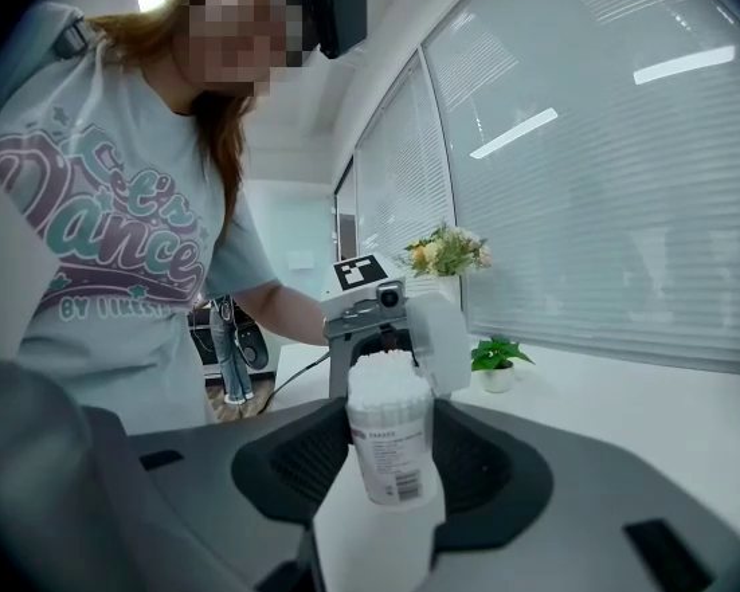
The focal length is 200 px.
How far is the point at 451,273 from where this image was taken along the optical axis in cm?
52.2

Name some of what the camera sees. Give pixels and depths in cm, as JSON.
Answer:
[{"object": "little potted plant", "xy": [498, 360], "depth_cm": 28.9}, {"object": "label", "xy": [392, 455], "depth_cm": 8.0}]

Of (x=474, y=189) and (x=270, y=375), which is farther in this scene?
(x=270, y=375)

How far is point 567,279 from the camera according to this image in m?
0.372

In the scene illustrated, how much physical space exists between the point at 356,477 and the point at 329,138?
11.493ft

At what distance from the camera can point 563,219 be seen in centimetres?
36.6

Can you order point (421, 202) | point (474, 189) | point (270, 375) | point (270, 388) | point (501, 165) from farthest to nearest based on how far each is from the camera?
point (270, 375)
point (270, 388)
point (421, 202)
point (474, 189)
point (501, 165)

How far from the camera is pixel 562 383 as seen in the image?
26.9 cm

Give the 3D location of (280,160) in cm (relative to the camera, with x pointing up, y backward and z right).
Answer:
(187.4, -243.4, -127.6)

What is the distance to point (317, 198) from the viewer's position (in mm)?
2573

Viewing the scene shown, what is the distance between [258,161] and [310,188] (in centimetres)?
86.4

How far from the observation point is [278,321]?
35.0cm

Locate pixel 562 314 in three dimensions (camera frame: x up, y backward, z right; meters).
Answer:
(-0.046, -0.387, 0.486)

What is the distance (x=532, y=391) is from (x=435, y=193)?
840mm

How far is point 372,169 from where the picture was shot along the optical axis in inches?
58.16

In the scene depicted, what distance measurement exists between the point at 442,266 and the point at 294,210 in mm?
2536

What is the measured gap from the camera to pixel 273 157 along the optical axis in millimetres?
2409

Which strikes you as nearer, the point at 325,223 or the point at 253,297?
the point at 253,297
